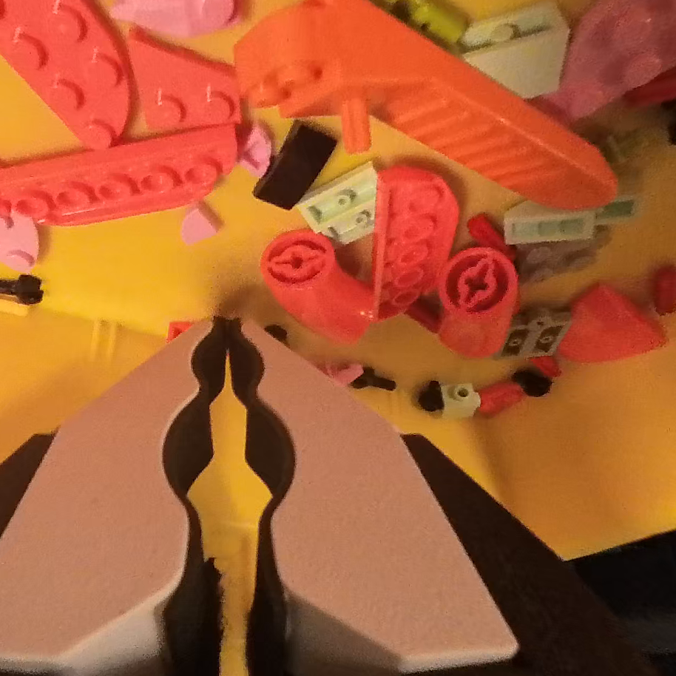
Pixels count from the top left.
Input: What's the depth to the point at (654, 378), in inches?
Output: Around 6.8 inches.
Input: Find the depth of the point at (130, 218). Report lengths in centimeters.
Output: Close to 12.0 centimeters.
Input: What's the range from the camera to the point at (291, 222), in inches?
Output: About 5.0 inches from the camera.
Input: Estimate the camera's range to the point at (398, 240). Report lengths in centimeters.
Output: I'd say 12.8 centimeters.
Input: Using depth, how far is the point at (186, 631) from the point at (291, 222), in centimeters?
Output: Estimated: 8.5 centimeters.
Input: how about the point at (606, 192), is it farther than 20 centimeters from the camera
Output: Nope
